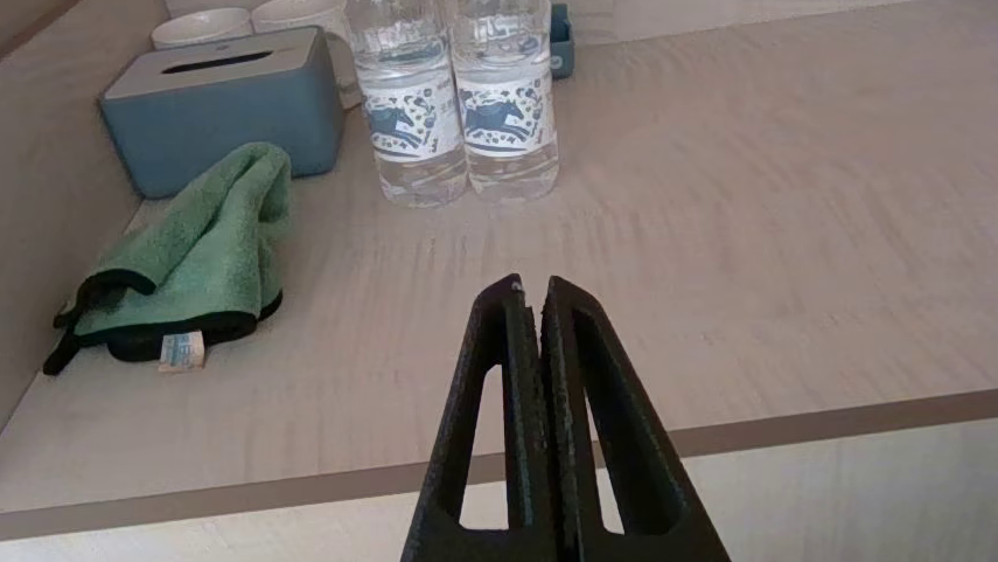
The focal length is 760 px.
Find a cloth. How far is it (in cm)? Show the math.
Location: (186, 276)
Endpoints: (138, 230), (228, 339)
Size in pixels = √((228 - 138)² + (339 - 230)²) = 141 px
Actual size ≈ 8.2 cm
Depth = focal length × actual size / size in pixels = 760 × 8.2 / 141 = 44.2 cm
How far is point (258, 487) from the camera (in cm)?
36.2
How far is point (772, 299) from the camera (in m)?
0.41
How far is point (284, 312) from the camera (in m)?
0.47
